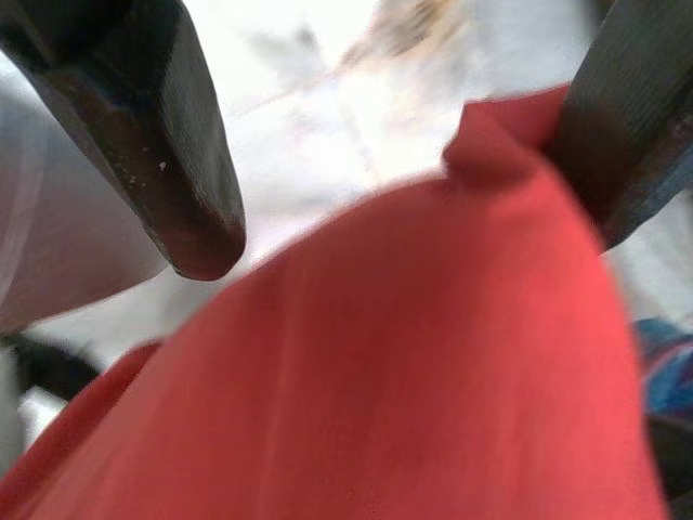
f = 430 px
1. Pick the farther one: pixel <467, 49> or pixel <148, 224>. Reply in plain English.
The more distant is pixel <467, 49>.
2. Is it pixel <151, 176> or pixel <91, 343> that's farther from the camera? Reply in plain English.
Pixel <91, 343> is further.
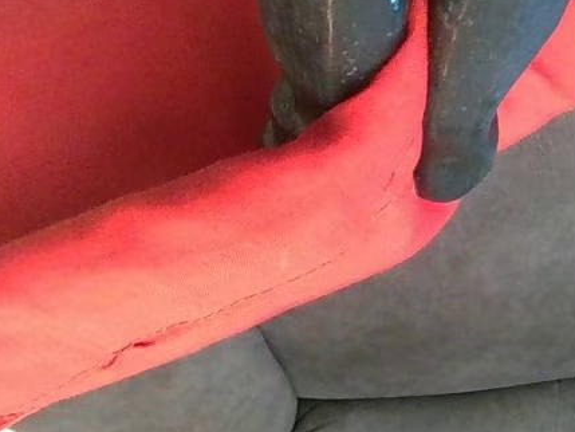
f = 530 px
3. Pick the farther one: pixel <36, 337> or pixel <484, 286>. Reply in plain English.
The more distant is pixel <484, 286>.
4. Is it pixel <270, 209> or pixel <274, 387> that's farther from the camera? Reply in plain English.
Pixel <274, 387> is further.
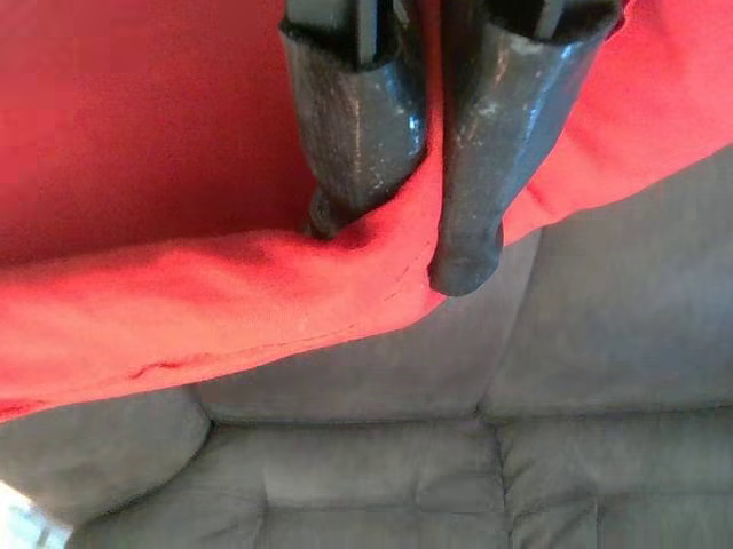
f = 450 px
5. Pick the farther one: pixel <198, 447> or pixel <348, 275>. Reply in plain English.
The more distant is pixel <198, 447>.
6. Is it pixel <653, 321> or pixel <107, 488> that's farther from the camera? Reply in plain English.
Pixel <107, 488> is further.
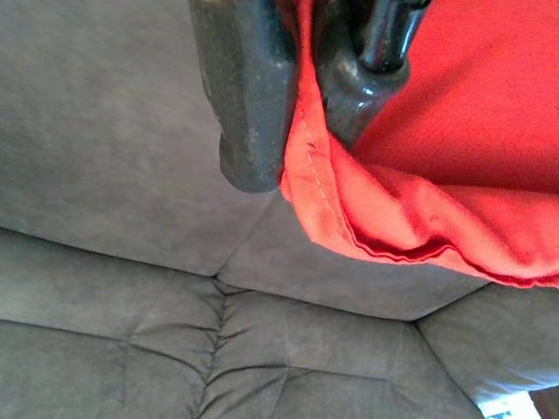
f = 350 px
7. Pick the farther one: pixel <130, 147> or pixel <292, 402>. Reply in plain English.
The more distant is pixel <292, 402>.
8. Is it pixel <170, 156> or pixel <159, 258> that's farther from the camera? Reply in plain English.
Pixel <159, 258> is further.
